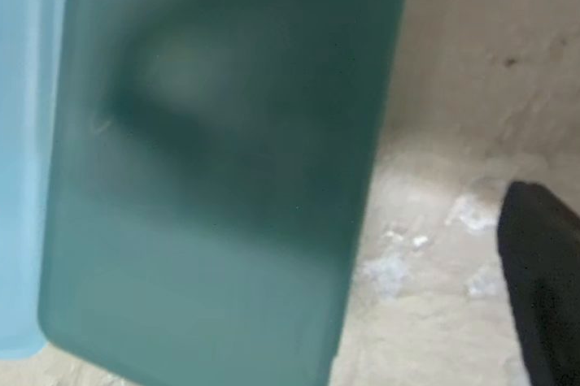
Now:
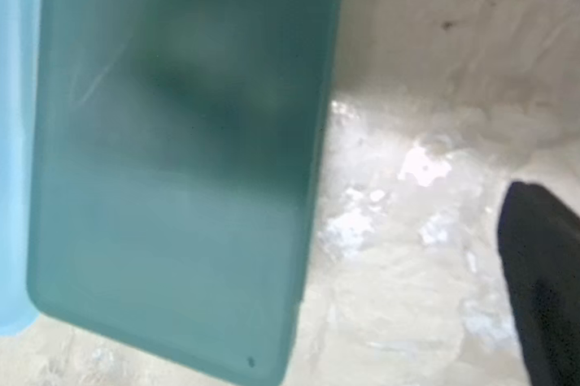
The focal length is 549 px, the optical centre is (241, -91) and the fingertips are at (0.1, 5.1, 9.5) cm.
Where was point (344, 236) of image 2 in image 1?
[380, 280]
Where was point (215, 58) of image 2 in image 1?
[246, 81]
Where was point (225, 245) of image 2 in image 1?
[256, 287]
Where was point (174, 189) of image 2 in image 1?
[202, 226]
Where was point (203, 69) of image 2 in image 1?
[233, 93]
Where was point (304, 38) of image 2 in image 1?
[351, 63]
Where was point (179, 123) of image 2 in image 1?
[203, 157]
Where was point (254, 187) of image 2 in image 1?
[290, 224]
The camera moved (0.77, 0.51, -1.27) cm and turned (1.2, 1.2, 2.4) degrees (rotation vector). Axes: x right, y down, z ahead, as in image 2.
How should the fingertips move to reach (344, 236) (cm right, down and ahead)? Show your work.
Same point in image 1: (380, 280)
Lens distortion: small
With the camera's turn undone = (380, 280) rotated by (-1.2, -1.2, -2.4) degrees = (385, 289)
Shift in y = 289 - 236 = 53 px
Pixels from centre = 289 - (-91) = 380 px
Depth = (focal length * move down - pixels from centre * move ahead) / shift = (549 * 0.51 - 380 * (-1.27)) / 53 = (279.99 - (-482.6)) / 53 = 762.59 / 53 = 14.4 cm
Right of the camera: about 2.7 cm
Down from the camera: about 8.0 cm
From the fingertips = (right, down, depth) - fingertips = (2.7, 8.0, 14.4) - (0.1, 5.1, 9.5) = (2.6, 2.9, 4.9) cm
If I closed now, would that point be between the fingertips? no
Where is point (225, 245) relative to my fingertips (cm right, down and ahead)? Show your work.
Same point in image 1: (256, 287)
Lens distortion: small
With the camera's turn undone = (256, 287) rotated by (-1.2, -1.2, -2.4) degrees = (261, 303)
Shift in y = 303 - 245 = 58 px
Pixels from centre = 303 - (-91) = 394 px
Depth = (focal length * move down - pixels from centre * move ahead) / shift = (549 * 0.51 - 394 * (-1.27)) / 58 = (279.99 - (-500.38)) / 58 = 780.37 / 58 = 13.5 cm
Right of the camera: about -0.4 cm
Down from the camera: about 7.8 cm
From the fingertips = (right, down, depth) - fingertips = (-0.4, 7.8, 13.5) - (0.1, 5.1, 9.5) = (-0.5, 2.7, 4.0) cm
If I closed now, would that point be between the fingertips? no
